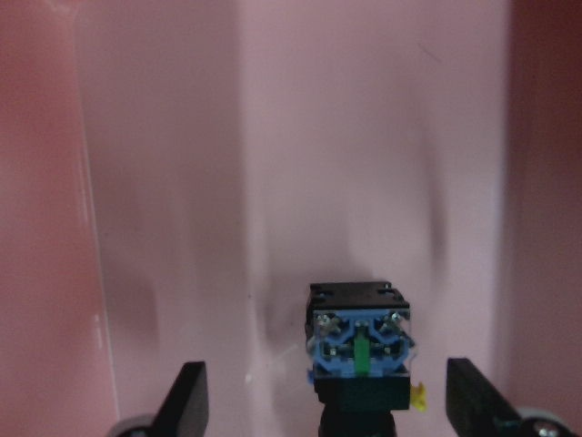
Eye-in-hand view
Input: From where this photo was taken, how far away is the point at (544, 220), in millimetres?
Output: 163 millimetres
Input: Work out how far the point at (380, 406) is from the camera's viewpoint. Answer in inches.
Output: 5.6 inches
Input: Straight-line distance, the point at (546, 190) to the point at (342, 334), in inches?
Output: 3.8 inches
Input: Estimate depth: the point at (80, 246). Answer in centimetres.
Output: 15.4 centimetres
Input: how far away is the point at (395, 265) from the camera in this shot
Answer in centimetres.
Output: 16.6 centimetres
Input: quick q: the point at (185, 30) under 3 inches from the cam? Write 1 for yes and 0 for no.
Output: 0
